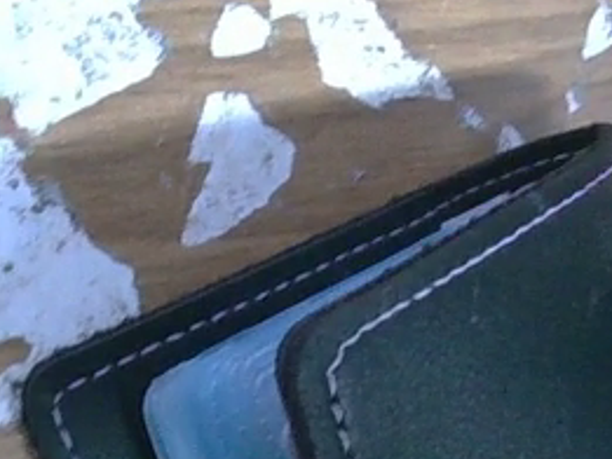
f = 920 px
Operator: How far does the camera sit from the point at <207, 317>, in inches? Roughly is fine. Return JSON.
Robot: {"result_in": 4}
Operator: Give me the depth of the point at <599, 155>. Measure in inches. Roughly is fine. Return JSON.
Robot: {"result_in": 5}
Operator: How far is the point at <599, 155> to the point at <1, 237>, in inches? Roughly is fine. Return JSON.
Robot: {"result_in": 3}
Operator: the depth at the point at <155, 300>, in inches? Roughly is fine. Return JSON.
Robot: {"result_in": 4}
Operator: Taking depth into account, what's the distance between the point at <423, 31> and the point at <207, 317>, in inches? Roughly is fine. Return JSON.
Robot: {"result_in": 2}
